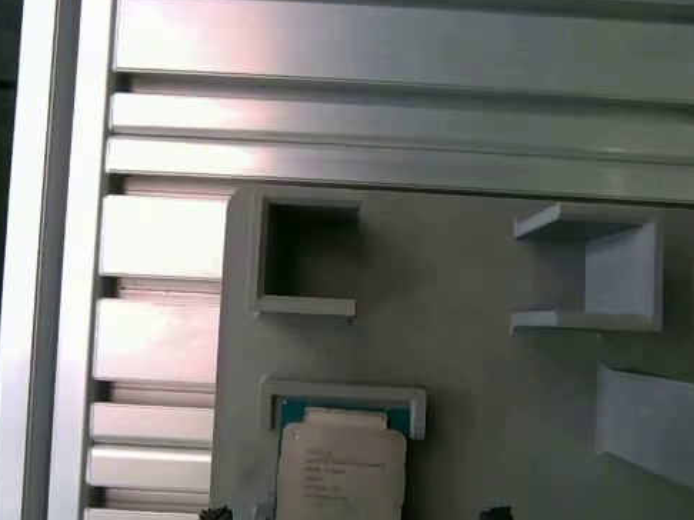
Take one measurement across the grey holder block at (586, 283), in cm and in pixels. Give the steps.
Real span: about 3.8 cm
Endpoints: (586, 328), (587, 205)
Apparent span = sqrt((587 - 586)^2 + (328 - 205)^2) = 123 px
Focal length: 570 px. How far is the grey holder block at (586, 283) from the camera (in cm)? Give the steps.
Depth = focal length * real span / apparent span = 570 * 3.8 / 123 = 17.6 cm
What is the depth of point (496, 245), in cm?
21.1
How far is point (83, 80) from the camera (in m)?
0.22
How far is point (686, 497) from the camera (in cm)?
20.9
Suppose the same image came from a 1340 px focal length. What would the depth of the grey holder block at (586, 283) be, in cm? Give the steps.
Depth = focal length * real span / apparent span = 1340 * 3.8 / 123 = 41.4 cm
